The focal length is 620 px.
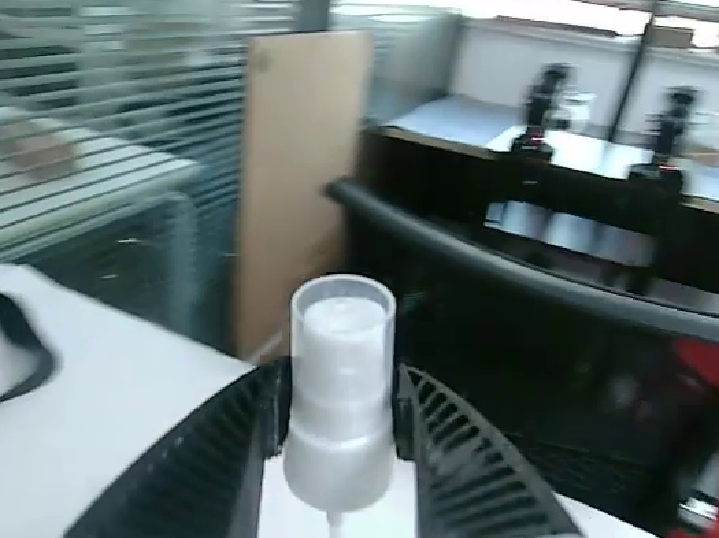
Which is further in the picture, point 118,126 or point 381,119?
point 381,119

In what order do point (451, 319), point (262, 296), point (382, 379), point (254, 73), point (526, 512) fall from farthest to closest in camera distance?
1. point (262, 296)
2. point (254, 73)
3. point (451, 319)
4. point (382, 379)
5. point (526, 512)

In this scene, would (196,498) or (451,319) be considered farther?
(451,319)

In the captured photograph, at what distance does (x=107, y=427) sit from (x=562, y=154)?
94.5cm

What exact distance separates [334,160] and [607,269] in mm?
645

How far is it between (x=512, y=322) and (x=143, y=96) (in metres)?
0.713

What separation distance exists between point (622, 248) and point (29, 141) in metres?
1.045

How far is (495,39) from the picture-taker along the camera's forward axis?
190.7 centimetres

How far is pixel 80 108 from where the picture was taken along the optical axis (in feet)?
3.034

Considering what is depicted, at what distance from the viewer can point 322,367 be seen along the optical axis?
11.4 centimetres

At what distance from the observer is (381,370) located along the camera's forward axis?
11.9cm

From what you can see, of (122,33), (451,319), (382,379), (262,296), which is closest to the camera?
(382,379)

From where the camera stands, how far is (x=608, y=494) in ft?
2.330

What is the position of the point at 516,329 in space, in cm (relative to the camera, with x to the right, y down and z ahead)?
(16.4, 6.3, 64.2)

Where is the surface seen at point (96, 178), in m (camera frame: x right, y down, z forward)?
(-0.419, -0.144, 0.992)

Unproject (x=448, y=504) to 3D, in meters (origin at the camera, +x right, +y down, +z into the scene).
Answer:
(0.012, 0.033, 0.086)

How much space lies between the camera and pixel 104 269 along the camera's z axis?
1.092 metres

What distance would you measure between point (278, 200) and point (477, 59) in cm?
100.3

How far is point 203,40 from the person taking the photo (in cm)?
107.6

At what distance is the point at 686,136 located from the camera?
39.83 inches

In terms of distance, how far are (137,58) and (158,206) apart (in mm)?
268

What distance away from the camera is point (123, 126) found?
39.31 inches
